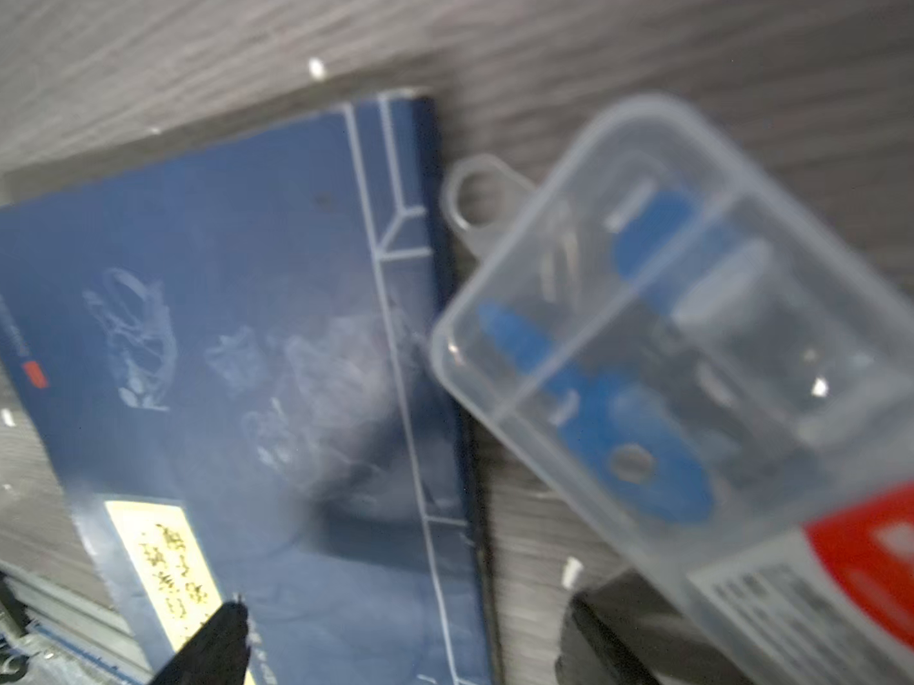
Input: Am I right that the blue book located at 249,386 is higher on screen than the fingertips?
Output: Yes.
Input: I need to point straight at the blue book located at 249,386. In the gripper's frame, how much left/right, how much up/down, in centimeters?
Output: The gripper should go 3.2 centimeters left and 4.4 centimeters up.
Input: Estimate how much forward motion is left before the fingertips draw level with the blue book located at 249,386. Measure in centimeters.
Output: Approximately 2.0 centimeters.
